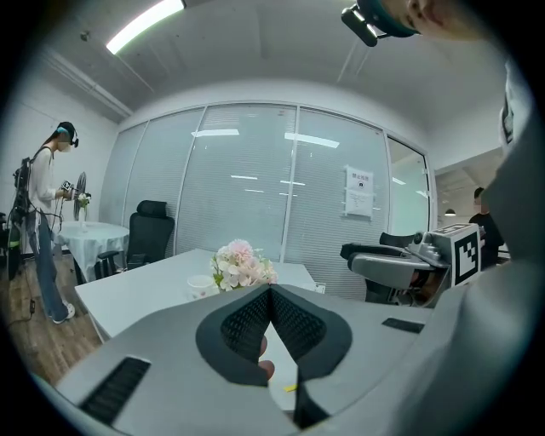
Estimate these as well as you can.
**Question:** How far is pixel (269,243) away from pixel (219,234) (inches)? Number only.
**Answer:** 19

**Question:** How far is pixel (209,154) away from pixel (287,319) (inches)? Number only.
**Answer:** 58

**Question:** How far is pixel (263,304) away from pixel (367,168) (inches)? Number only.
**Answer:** 62

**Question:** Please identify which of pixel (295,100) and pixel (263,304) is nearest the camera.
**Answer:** pixel (263,304)

